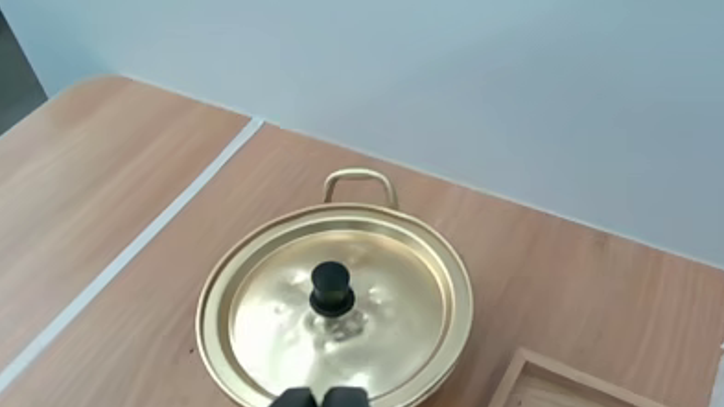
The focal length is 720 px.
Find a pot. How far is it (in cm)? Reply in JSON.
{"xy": [343, 291], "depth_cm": 42.3}
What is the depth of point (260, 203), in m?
0.61
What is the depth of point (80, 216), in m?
0.61
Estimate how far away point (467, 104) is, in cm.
55.4
